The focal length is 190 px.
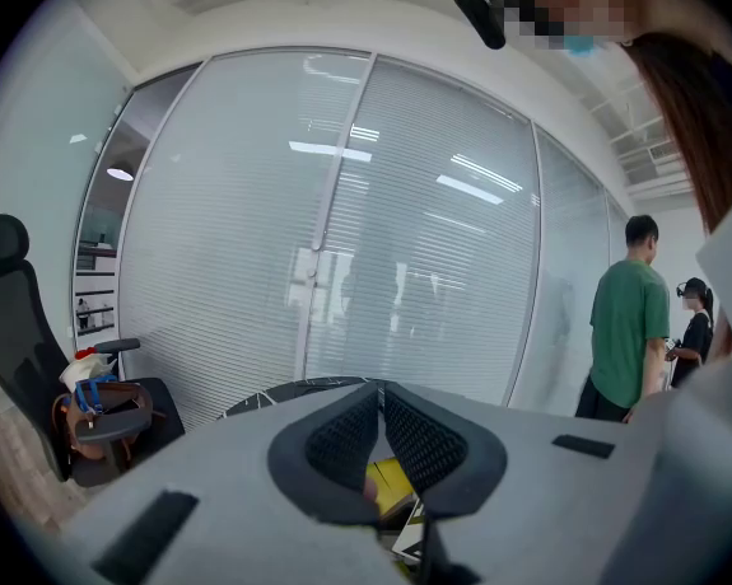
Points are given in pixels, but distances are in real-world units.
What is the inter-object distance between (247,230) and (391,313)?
2.080ft

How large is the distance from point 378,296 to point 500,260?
0.602 m

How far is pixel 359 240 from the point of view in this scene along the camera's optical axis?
0.699m

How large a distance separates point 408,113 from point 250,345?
1218 mm

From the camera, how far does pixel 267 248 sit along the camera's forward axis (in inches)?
26.11

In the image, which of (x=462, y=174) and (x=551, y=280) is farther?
(x=551, y=280)

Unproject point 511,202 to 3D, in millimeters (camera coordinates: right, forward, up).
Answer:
(718, 754, 450)

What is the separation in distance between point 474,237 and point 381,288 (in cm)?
47.1

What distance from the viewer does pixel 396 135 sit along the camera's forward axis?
0.685 metres

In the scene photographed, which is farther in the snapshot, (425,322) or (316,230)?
(425,322)

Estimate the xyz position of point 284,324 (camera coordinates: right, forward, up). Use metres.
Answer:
(-0.304, 0.688, -0.121)

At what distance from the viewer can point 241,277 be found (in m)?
0.659

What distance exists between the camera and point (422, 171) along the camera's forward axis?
2.315 feet

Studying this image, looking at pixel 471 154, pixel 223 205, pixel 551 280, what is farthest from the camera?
pixel 551 280

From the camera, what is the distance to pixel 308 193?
66.5 cm

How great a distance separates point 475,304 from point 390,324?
0.393 meters

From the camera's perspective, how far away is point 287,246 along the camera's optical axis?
670 millimetres

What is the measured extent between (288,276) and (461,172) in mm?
864

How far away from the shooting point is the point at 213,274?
0.645 meters

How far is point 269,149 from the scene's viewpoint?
63.3 cm

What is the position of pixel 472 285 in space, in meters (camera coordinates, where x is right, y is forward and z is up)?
(0.461, 0.757, 0.029)

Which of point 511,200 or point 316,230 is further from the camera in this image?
point 511,200

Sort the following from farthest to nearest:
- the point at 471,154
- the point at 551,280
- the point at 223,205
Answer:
the point at 551,280 > the point at 471,154 > the point at 223,205
